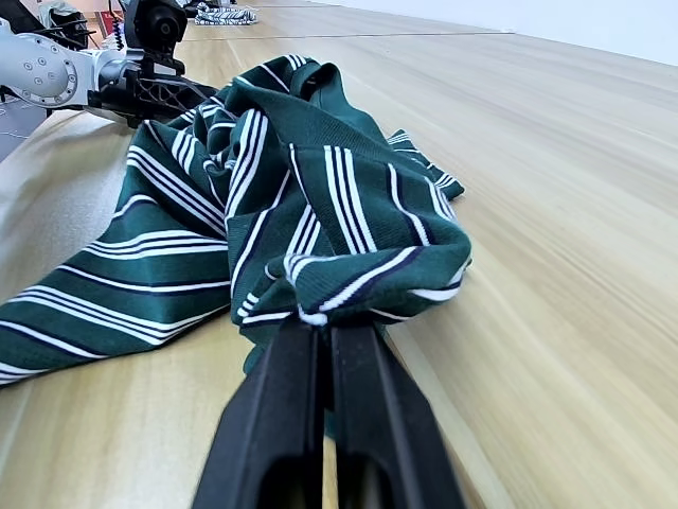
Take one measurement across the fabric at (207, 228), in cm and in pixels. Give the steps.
Real size ≈ 25.8 cm
Edge pixels: (49, 275), (431, 162)
Size in pixels = √((431 - 49)² + (275 - 162)²) = 398 px
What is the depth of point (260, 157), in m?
0.131
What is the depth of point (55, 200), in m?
0.241
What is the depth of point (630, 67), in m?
0.528
